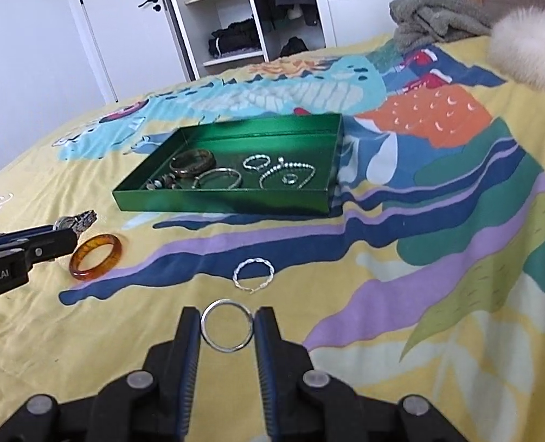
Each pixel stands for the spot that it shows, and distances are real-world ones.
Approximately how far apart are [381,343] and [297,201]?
0.606 ft

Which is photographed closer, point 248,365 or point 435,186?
point 248,365

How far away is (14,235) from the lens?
17.3 cm

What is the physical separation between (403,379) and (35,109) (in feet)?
8.084

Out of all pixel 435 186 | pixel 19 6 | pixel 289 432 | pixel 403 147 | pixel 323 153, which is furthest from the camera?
pixel 19 6

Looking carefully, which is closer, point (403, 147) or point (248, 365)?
point (248, 365)

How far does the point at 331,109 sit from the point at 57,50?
2377 mm

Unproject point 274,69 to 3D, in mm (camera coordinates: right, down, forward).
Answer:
(18, -498, 1016)

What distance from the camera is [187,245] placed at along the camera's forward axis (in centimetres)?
35.3

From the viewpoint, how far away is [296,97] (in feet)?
2.229

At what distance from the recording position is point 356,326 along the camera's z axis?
23.2cm

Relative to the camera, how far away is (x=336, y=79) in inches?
29.86

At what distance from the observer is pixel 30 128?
1.732m

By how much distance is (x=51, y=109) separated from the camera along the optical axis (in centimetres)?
190.3

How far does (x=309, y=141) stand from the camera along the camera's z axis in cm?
50.6

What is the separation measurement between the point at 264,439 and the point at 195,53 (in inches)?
70.97

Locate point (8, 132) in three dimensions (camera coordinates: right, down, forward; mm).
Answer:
(-1649, -583, 1568)

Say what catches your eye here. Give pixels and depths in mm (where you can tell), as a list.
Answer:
- green tray [226,202]: 385 mm
- amber bangle [111,256]
- twisted silver bracelet [240,270]
- plain silver bangle [209,335]
